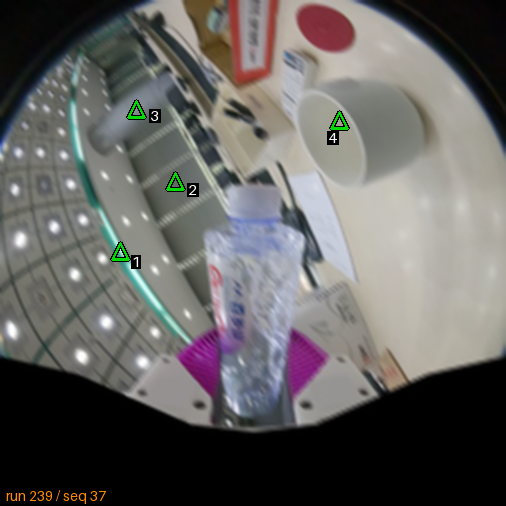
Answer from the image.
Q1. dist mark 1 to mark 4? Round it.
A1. around 13 feet

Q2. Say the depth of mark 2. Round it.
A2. around 17 feet

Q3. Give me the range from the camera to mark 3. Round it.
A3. around 9 feet

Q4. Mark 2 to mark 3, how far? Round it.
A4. around 9 feet

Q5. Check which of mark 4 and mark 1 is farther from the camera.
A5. mark 1

